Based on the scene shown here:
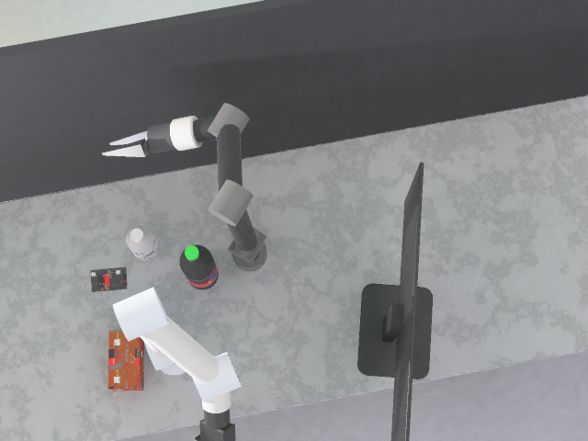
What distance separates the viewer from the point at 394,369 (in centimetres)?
278.8

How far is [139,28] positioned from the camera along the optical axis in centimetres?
246.0

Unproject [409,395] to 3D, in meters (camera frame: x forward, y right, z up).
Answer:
(2.310, 0.226, -0.342)

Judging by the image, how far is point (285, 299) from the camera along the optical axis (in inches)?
111.52

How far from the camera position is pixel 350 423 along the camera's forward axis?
3428mm

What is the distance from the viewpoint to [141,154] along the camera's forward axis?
2488mm

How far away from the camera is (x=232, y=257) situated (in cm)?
282.2

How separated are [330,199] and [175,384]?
22.86 inches

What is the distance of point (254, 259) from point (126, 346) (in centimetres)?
36.3

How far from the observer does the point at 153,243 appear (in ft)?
9.086

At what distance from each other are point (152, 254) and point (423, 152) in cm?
70.7

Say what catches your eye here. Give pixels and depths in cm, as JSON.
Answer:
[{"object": "card", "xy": [108, 279], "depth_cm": 284.3}]

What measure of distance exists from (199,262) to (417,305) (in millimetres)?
555

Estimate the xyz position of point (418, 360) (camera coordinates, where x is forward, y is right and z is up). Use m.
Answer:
(2.792, 0.294, -0.331)

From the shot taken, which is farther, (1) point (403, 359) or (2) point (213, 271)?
(2) point (213, 271)

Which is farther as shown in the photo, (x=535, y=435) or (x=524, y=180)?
(x=535, y=435)

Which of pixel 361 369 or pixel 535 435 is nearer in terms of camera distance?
pixel 361 369

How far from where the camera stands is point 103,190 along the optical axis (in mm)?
2889
